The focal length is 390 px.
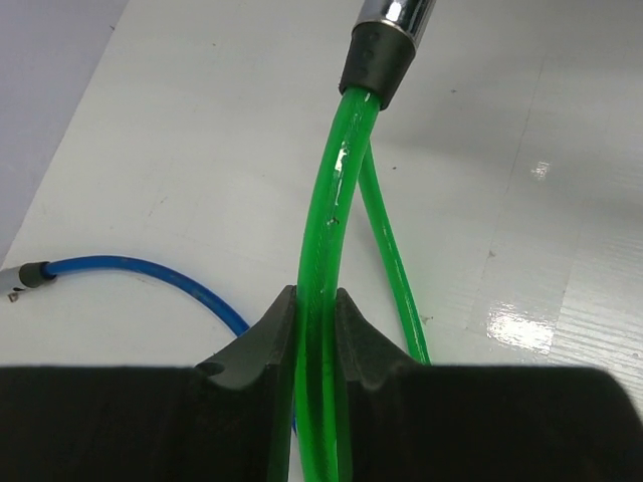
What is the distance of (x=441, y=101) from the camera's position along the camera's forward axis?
295mm

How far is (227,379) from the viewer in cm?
6.5

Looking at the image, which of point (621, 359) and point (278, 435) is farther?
point (621, 359)

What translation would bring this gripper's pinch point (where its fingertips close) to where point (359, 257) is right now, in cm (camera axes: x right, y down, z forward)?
(2.9, -1.1, 13.5)

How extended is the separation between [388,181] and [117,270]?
256 mm

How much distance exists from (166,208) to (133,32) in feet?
0.774

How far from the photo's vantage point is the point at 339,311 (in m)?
0.115

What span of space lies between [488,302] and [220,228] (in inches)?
8.49

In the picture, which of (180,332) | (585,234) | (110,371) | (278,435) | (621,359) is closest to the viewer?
(110,371)

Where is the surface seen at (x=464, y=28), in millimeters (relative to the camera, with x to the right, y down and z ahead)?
(111, -172, 304)

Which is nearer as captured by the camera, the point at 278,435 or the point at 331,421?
the point at 278,435

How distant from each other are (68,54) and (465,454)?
20.80 inches

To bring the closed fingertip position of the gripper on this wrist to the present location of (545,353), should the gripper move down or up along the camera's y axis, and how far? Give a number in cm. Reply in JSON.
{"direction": "down", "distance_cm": 4.6}

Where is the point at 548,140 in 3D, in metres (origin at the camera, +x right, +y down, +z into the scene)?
(0.152, -0.072, 0.262)

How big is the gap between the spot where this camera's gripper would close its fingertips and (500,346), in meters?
0.152

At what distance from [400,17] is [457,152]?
186mm

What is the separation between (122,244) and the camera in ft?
1.186

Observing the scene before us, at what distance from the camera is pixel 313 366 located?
0.394 feet

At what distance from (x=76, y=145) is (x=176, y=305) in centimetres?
23.5

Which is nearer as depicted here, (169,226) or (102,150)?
(169,226)

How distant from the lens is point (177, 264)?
0.335 m

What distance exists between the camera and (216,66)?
0.381 m

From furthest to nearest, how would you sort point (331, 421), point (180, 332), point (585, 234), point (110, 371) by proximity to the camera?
1. point (180, 332)
2. point (585, 234)
3. point (331, 421)
4. point (110, 371)

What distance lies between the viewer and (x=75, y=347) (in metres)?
0.348

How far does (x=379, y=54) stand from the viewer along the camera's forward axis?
4.36 inches

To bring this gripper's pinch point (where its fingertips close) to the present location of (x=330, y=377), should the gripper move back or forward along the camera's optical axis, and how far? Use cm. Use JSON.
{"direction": "back", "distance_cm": 2.9}

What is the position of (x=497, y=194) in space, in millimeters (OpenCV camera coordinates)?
(118, -36, 264)
